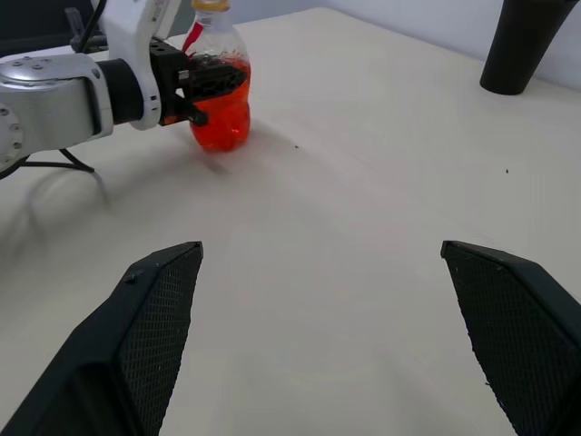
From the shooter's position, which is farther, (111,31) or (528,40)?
(528,40)

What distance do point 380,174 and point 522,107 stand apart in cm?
26.6

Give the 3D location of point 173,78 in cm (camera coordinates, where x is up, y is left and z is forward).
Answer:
(11.6, 9.3, 29.4)

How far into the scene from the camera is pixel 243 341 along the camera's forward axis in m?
0.226

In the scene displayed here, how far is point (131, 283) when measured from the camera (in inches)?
2.93

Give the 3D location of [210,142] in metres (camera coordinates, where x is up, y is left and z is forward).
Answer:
(0.080, 0.080, 0.373)

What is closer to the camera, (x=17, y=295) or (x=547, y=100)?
(x=17, y=295)

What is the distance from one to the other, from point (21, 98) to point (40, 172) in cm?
15.1

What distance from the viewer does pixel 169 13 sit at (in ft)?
0.903

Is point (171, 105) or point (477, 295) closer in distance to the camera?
point (477, 295)

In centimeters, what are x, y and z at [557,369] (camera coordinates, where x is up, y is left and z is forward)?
(-2.6, -4.7, 6.1)

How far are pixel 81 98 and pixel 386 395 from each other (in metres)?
0.282

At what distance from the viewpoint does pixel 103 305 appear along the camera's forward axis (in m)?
0.067

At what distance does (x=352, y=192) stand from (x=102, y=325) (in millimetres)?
295

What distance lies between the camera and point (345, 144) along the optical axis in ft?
1.303

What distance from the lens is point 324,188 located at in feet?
1.121

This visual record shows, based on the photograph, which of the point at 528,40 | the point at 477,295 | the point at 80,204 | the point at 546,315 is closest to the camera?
the point at 546,315

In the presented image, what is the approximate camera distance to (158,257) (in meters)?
0.086

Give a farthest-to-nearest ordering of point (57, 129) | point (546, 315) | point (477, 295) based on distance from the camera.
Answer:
point (57, 129), point (477, 295), point (546, 315)

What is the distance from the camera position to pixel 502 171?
36.3 centimetres

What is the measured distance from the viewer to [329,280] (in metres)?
0.262

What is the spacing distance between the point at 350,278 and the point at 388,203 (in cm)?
9.6

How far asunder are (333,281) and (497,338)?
18.5cm
